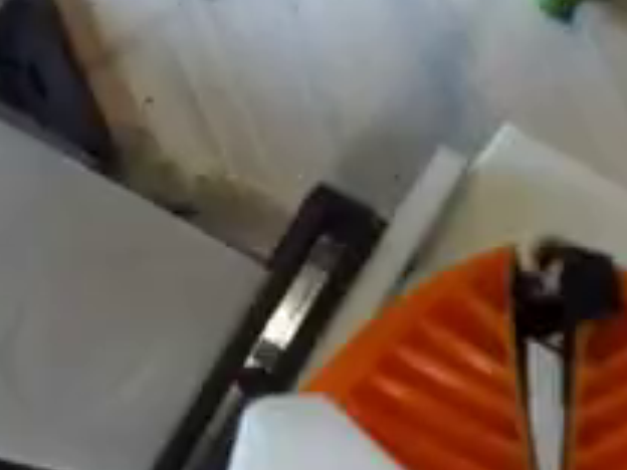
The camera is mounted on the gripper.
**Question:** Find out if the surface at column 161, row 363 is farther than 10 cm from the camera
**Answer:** yep

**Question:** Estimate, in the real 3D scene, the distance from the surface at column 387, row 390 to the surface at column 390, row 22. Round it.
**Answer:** 31 cm

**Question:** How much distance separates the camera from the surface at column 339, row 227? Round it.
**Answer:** The surface at column 339, row 227 sits about 25 cm away.

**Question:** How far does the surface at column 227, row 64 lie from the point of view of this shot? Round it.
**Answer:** Maybe 48 cm.

